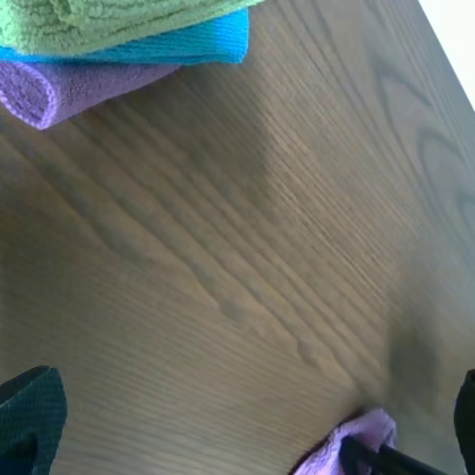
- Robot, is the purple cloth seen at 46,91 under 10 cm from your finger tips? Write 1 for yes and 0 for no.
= 0
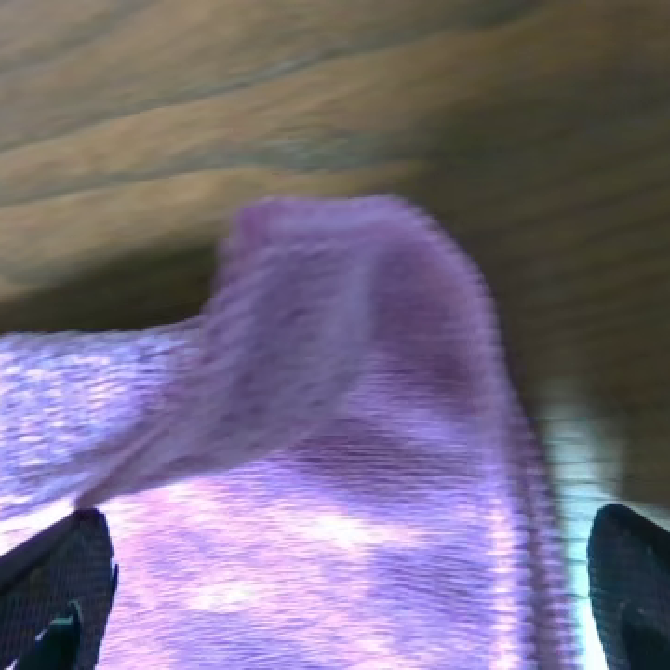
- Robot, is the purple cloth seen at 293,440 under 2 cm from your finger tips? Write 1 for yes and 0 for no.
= 0
